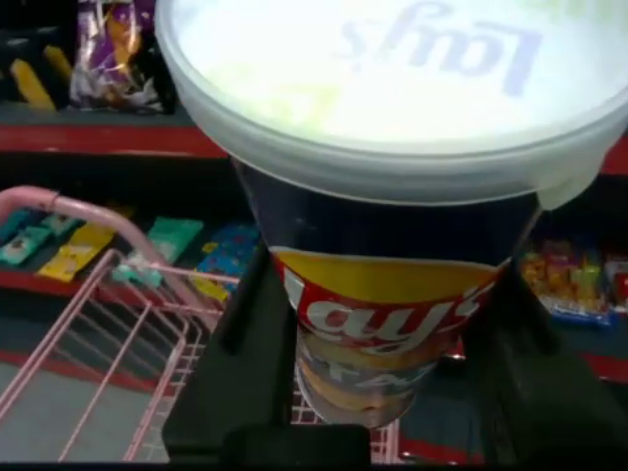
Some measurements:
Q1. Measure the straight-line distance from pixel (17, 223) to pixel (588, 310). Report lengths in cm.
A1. 139.8 centimeters

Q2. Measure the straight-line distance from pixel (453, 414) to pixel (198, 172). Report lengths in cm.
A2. 88.2 centimeters

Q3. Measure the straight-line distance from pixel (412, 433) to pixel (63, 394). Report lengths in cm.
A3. 119.9 centimeters

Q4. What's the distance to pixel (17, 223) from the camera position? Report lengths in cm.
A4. 121.5 centimeters

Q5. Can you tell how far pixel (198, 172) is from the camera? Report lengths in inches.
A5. 42.3 inches

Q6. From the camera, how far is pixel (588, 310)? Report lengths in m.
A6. 0.704 meters

